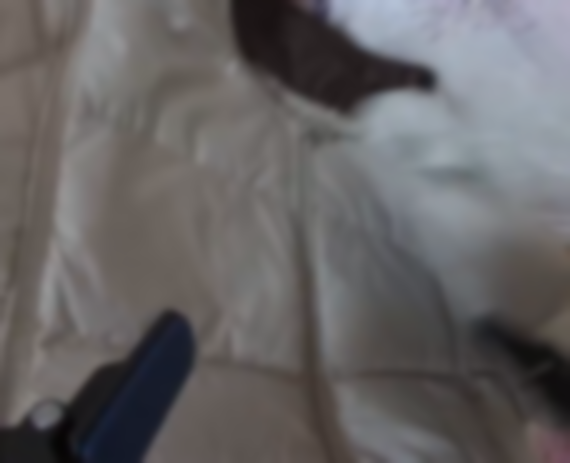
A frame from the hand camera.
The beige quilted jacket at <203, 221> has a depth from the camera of 8 inches.
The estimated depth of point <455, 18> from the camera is 12 inches.
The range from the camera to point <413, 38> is 13 inches.
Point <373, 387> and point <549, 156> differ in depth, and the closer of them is point <373, 387>.
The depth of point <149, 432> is 4 inches.
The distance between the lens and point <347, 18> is 13 inches.
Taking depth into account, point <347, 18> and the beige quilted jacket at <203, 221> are 9 inches apart.
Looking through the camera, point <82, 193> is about 6 inches away.
